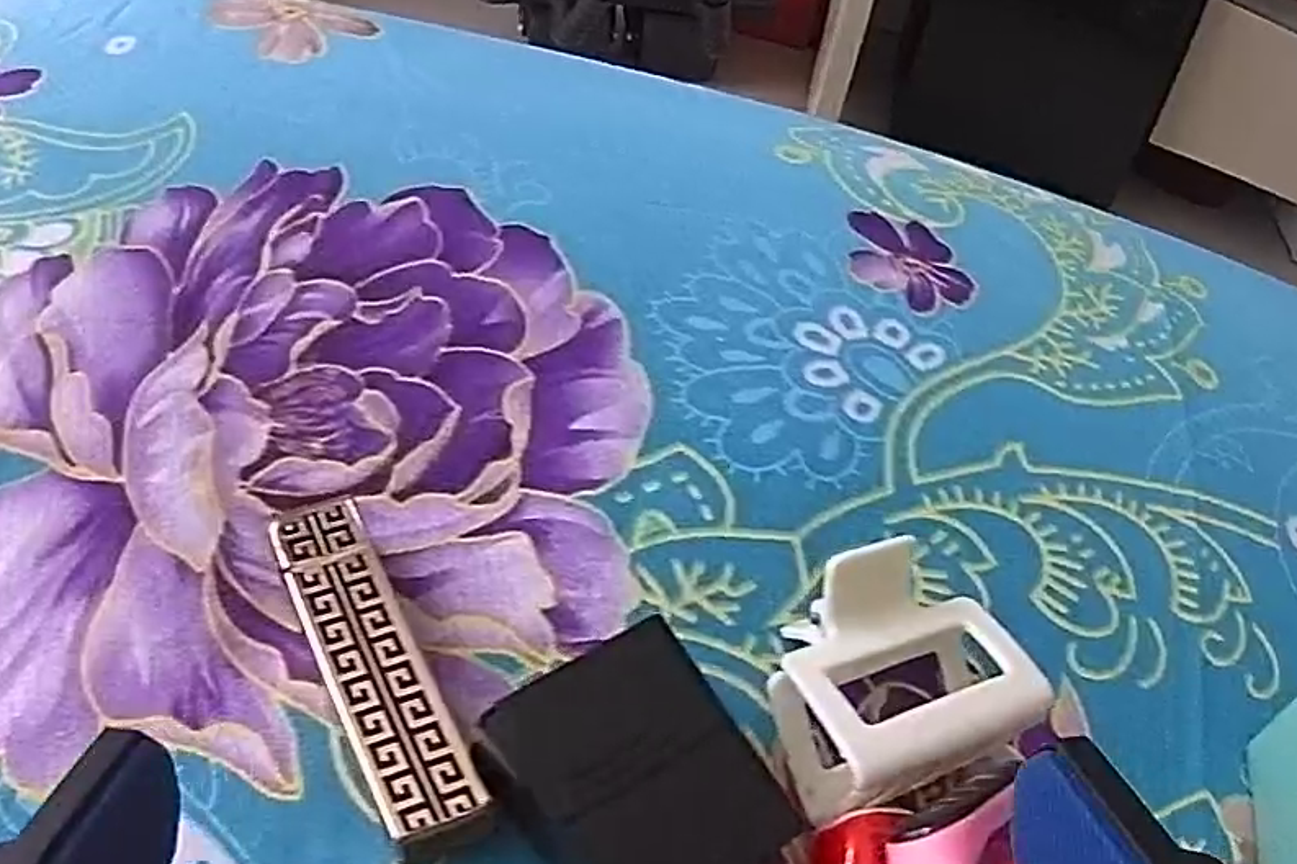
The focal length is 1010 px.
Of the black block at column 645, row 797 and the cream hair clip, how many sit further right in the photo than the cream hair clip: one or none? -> None
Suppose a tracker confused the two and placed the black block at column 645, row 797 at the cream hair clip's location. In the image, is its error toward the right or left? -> Right
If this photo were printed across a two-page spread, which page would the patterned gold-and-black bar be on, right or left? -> Left
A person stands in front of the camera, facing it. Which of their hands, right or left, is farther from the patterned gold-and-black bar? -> Left
